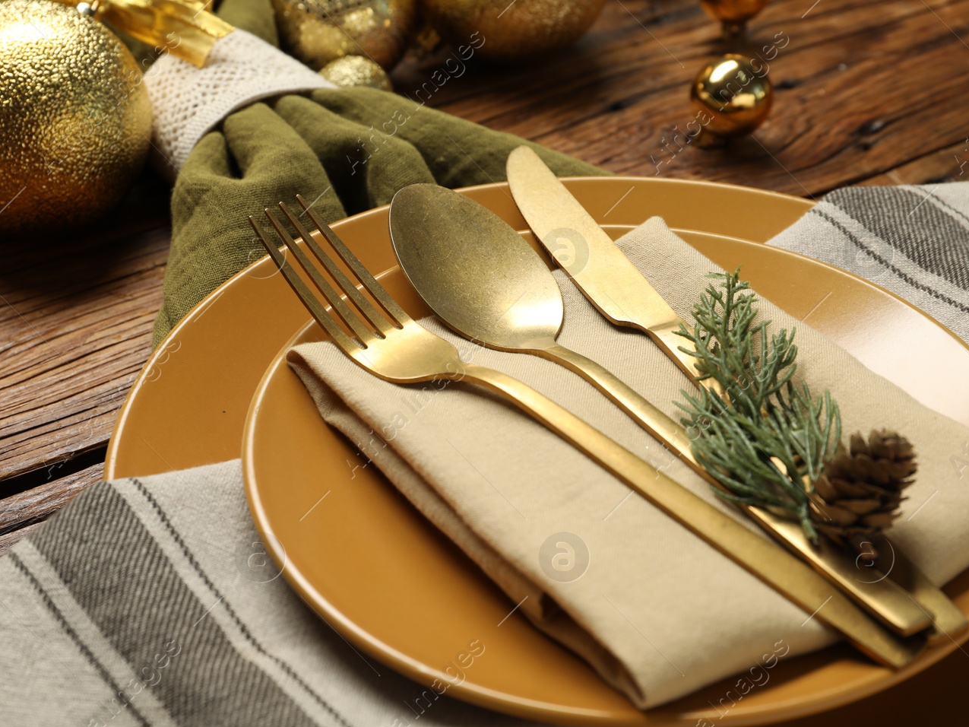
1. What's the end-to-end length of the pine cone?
Approx. 2.6cm.
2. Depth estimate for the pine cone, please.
Approx. 26.7cm.
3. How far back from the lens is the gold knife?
Approx. 33.9cm.
